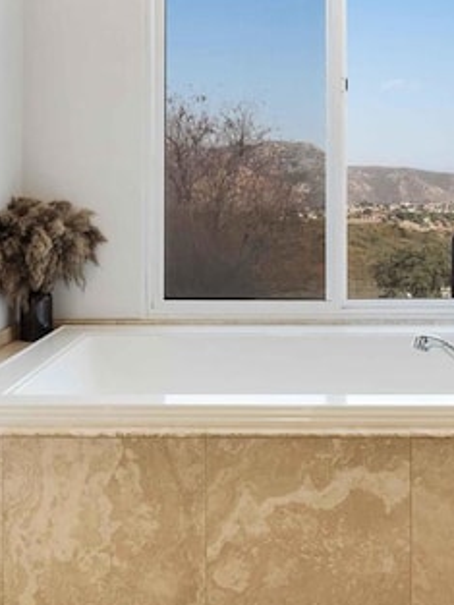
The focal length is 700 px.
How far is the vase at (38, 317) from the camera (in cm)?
239.5
